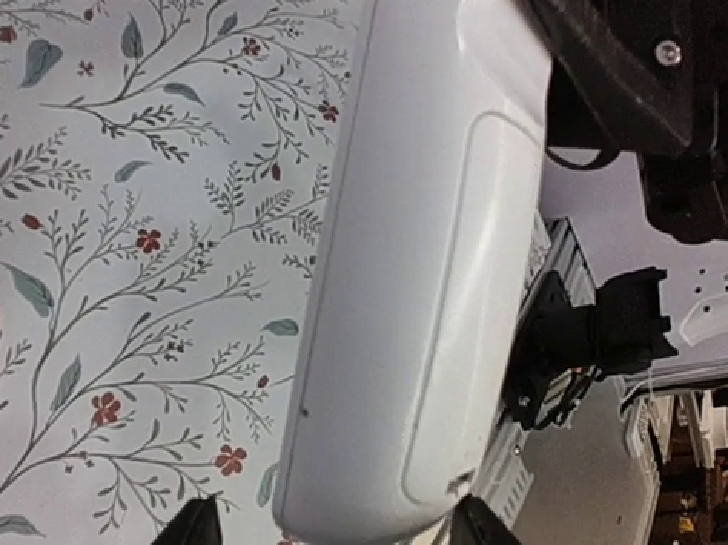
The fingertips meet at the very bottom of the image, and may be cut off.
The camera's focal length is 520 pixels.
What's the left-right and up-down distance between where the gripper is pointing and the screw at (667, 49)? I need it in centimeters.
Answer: 8.0 centimetres to the right / 8.9 centimetres up
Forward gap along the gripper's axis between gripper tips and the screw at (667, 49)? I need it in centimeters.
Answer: 5.2 centimetres
